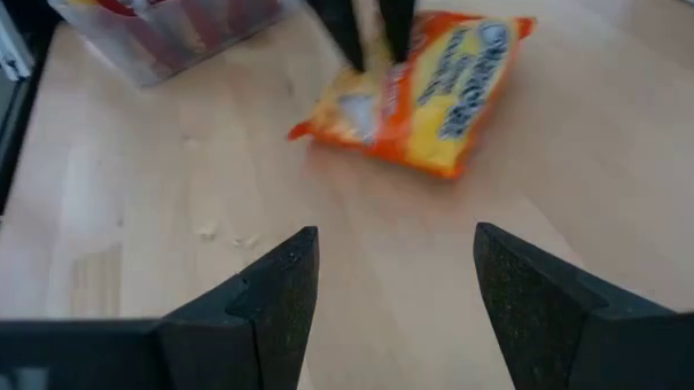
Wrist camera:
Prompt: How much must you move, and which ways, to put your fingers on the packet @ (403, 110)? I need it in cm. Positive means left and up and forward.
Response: [-2, 2, 14]

